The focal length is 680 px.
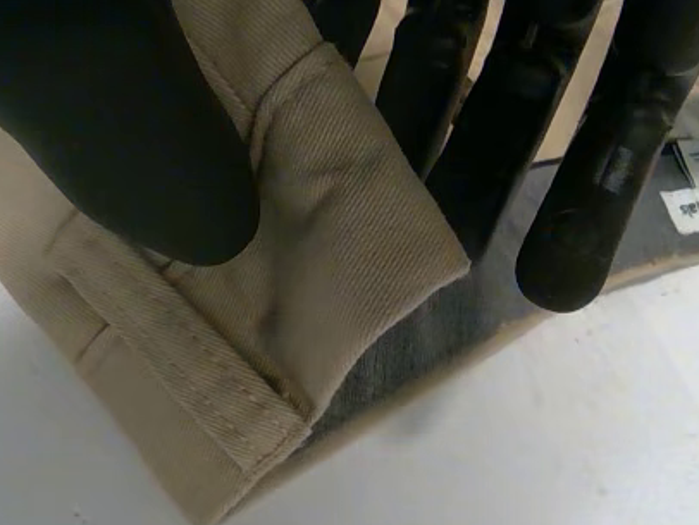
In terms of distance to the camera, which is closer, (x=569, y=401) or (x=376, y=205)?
(x=376, y=205)

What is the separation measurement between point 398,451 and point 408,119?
2.88 inches

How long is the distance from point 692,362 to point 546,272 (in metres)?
0.12

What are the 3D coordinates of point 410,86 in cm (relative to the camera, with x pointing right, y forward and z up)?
(1.3, 14.5, 3.7)

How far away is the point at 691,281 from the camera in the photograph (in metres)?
0.23

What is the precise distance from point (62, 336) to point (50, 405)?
0.52 inches

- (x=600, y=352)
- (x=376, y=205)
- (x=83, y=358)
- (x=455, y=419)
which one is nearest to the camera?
(x=376, y=205)

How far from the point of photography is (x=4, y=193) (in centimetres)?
13.0

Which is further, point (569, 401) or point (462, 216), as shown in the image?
point (569, 401)

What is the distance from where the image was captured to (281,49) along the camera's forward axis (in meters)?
0.10

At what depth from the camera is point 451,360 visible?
170mm

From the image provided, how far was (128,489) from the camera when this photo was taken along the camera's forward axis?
0.12 meters

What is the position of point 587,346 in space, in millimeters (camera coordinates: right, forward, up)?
(68, 192, -24)

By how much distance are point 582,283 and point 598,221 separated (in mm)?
11

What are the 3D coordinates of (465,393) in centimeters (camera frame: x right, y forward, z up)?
(2.9, 16.7, -3.2)

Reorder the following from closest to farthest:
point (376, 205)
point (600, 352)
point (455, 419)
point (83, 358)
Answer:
point (376, 205) < point (83, 358) < point (455, 419) < point (600, 352)

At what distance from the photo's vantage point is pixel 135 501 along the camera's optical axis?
0.405 feet

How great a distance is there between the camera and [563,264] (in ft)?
0.39

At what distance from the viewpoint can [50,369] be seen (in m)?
0.13

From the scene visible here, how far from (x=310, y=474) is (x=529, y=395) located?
0.07 meters

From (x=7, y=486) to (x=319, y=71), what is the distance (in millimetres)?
89

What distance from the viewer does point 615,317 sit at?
203 mm

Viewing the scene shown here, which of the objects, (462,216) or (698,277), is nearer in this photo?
(462,216)
